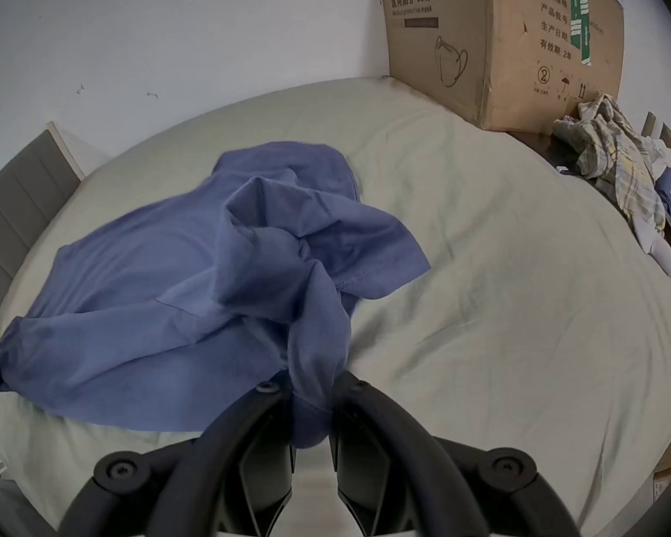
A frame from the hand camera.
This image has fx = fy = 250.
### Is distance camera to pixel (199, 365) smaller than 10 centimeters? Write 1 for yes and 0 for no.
0

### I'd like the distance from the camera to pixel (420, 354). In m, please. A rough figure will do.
Around 0.16 meters.

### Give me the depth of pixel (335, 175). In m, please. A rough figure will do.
Its depth is about 0.28 meters.

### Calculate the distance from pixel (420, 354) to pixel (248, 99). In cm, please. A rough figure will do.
It comes to 96 centimeters.

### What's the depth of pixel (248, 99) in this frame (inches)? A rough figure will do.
It's 29 inches away.

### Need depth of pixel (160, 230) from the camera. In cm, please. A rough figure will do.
It's about 27 centimeters away.

